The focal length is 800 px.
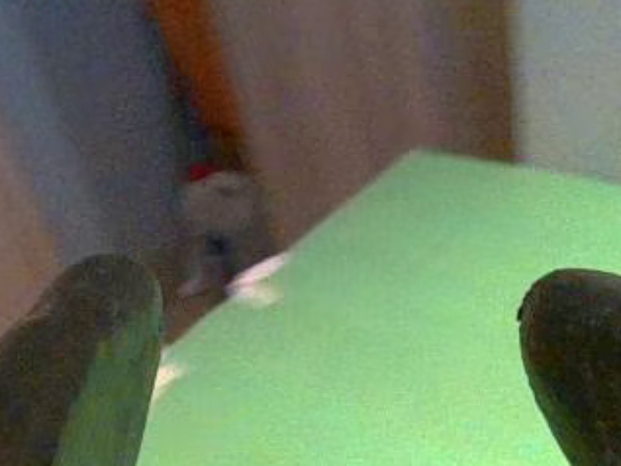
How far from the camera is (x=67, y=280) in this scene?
0.094m

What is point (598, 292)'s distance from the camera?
9.2 centimetres

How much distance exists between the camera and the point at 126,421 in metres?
0.086

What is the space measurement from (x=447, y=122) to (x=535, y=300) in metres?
0.754

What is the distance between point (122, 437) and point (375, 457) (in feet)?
1.211

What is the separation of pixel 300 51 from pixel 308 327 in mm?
467

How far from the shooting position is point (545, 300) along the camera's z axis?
9.9 cm

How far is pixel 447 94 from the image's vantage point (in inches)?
32.26

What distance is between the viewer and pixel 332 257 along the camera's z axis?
598 millimetres

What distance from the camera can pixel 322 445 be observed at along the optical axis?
450 mm

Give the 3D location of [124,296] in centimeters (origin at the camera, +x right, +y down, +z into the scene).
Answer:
(-2.1, 0.7, 9.0)

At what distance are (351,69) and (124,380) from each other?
82.7 cm

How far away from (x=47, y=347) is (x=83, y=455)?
0.011m

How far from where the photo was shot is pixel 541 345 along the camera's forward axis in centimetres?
9.8

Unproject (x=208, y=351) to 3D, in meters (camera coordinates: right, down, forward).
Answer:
(-0.068, 0.080, 0.533)

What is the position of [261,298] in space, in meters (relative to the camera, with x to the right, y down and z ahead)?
(-0.035, 0.047, 0.570)

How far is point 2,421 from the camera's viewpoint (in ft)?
0.213
